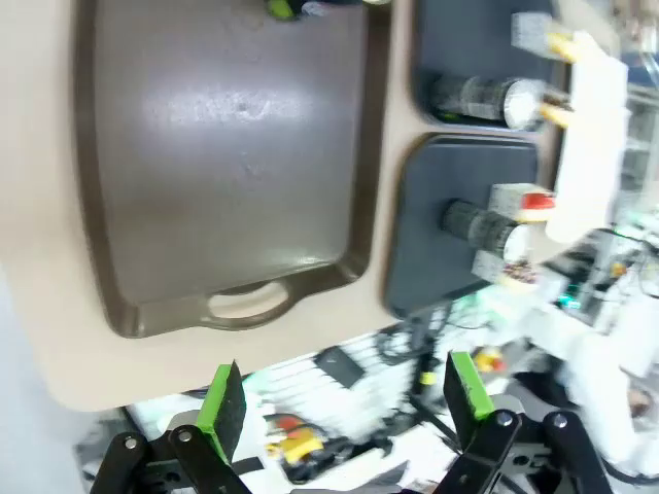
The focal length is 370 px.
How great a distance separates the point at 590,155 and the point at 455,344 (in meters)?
0.611

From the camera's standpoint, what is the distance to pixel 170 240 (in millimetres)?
317

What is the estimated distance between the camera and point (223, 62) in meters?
0.278

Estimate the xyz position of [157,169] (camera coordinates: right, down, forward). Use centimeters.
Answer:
(-14.5, -6.9, 28.7)

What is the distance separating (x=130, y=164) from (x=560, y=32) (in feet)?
1.907

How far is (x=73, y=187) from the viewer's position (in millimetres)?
253

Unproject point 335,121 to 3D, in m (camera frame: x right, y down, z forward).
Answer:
(0.006, -0.128, 0.355)

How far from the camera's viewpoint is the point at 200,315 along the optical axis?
343mm

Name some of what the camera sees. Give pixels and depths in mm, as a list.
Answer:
- worktop (41,206): 242 mm

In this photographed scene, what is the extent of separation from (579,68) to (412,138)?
40.2cm

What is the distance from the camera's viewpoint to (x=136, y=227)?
0.295m

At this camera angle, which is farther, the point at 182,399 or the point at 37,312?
the point at 182,399

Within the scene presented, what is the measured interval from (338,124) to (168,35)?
18.4 cm

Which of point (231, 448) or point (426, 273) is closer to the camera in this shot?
point (231, 448)

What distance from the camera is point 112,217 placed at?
28.0 cm

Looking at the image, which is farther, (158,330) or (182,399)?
(182,399)

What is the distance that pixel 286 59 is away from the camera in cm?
30.4

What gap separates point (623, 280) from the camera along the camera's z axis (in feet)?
6.591
